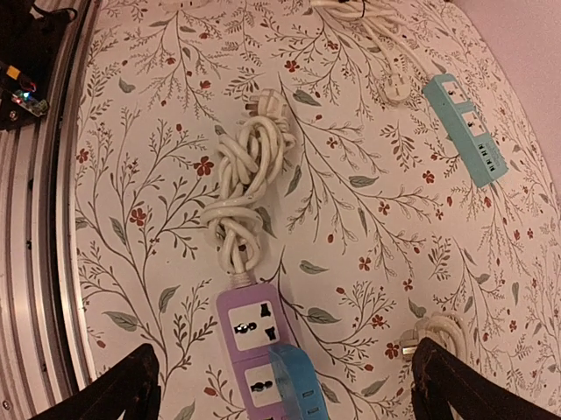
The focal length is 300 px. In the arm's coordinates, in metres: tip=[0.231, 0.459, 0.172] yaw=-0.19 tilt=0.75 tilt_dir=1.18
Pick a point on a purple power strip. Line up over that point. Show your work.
Purple power strip: at (254, 324)
Going straight down, the gripper lands at: (254, 327)
Error right in the image: about 0.000 m
Error up in the image: about 0.003 m
Image right, in the arm's axes = (cos(yaw), sin(yaw)) = (cos(-0.19), sin(-0.19)) = (0.982, -0.189)
Image up, in the arm's axes = (-sin(yaw), cos(yaw)) = (0.189, 0.982)
Move = error right * image right + error up * image up = 0.000 * (0.982, -0.189) + 0.003 * (0.189, 0.982) = (0.001, 0.003) m
Target = tip + move = (0.231, 0.459) + (0.001, 0.003) = (0.232, 0.462) m
Distance to move = sqrt(0.001^2 + 0.003^2) = 0.003 m
Already lined up (within 0.02 m)? 0.003 < 0.02, so yes
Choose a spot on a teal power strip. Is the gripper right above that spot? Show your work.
Teal power strip: at (478, 149)
Going straight down, the gripper lands at: (254, 327)
Error right in the image: about 0.281 m
Error up in the image: about 0.186 m
Image right, in the arm's axes = (cos(yaw), sin(yaw)) = (cos(-0.19), sin(-0.19)) = (0.982, -0.189)
Image up, in the arm's axes = (-sin(yaw), cos(yaw)) = (0.189, 0.982)
Move = error right * image right + error up * image up = 0.281 * (0.982, -0.189) + 0.186 * (0.189, 0.982) = (0.311, 0.130) m
Target = tip + move = (0.231, 0.459) + (0.311, 0.130) = (0.542, 0.589) m
Distance to move = sqrt(0.311^2 + 0.130^2) = 0.337 m
Lined up (within 0.02 m)? 0.337 >= 0.02, so no
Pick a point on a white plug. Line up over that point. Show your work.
White plug: at (396, 87)
Going straight down, the gripper lands at: (254, 327)
Error right in the image: about 0.182 m
Error up in the image: about 0.274 m
Image right, in the arm's axes = (cos(yaw), sin(yaw)) = (cos(-0.19), sin(-0.19)) = (0.982, -0.189)
Image up, in the arm's axes = (-sin(yaw), cos(yaw)) = (0.189, 0.982)
Move = error right * image right + error up * image up = 0.182 * (0.982, -0.189) + 0.274 * (0.189, 0.982) = (0.231, 0.235) m
Target = tip + move = (0.231, 0.459) + (0.231, 0.235) = (0.462, 0.694) m
Distance to move = sqrt(0.231^2 + 0.235^2) = 0.330 m
Already lined up (within 0.02 m)? 0.330 >= 0.02, so no
